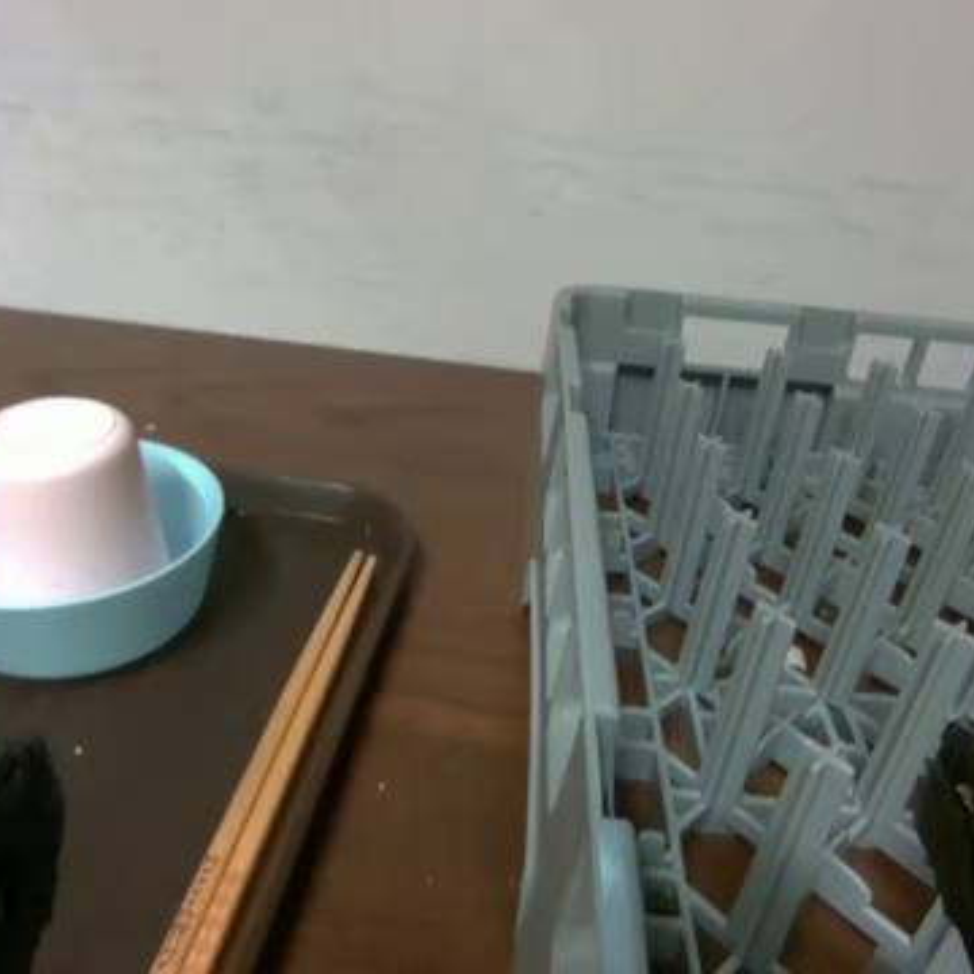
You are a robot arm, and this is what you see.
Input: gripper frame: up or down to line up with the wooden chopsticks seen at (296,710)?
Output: Down.
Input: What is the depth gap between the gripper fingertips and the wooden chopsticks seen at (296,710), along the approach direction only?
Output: 18.2 centimetres.
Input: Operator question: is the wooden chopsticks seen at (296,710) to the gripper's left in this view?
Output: Yep.
